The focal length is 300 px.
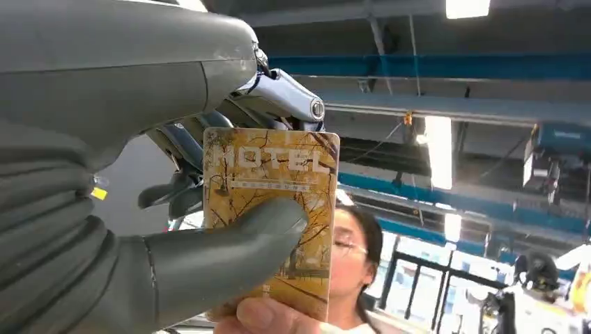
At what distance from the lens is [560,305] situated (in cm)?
137.7

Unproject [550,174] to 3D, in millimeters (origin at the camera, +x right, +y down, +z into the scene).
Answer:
(1441, 34, 1695)

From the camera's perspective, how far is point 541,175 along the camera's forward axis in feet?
5.60

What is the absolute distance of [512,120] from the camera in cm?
188.4

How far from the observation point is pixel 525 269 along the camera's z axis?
154.1cm

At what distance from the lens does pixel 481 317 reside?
58.83 inches

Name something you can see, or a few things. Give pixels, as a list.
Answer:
- card (279, 188)

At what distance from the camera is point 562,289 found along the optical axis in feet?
4.71

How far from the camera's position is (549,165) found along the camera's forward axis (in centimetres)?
170.4

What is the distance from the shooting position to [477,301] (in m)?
1.53
